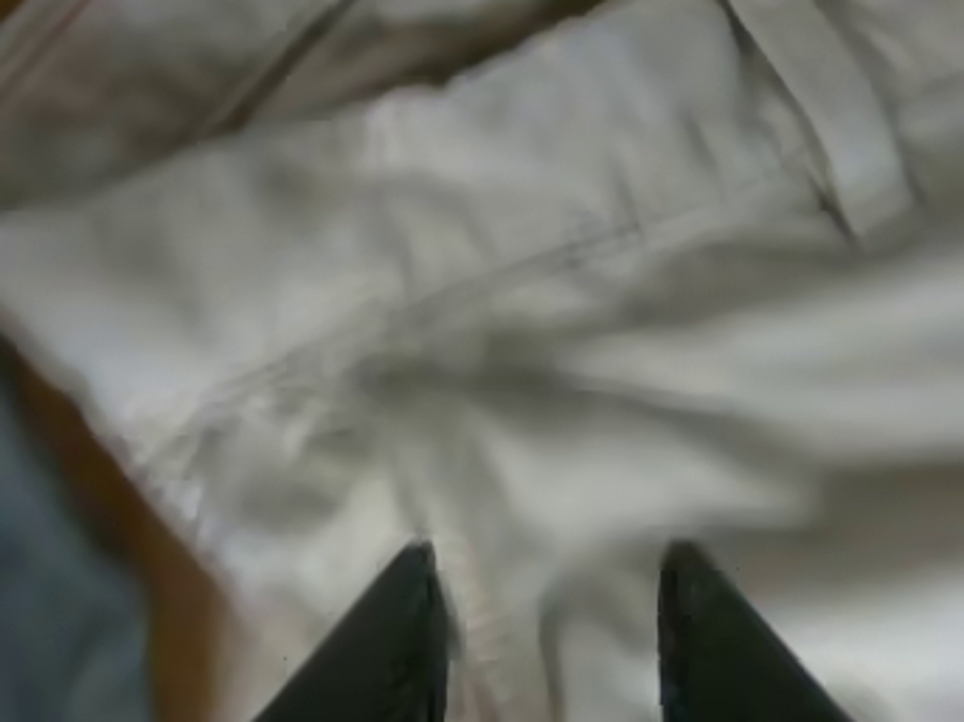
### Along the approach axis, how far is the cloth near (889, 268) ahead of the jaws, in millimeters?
81 millimeters.

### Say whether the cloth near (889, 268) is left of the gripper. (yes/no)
No.

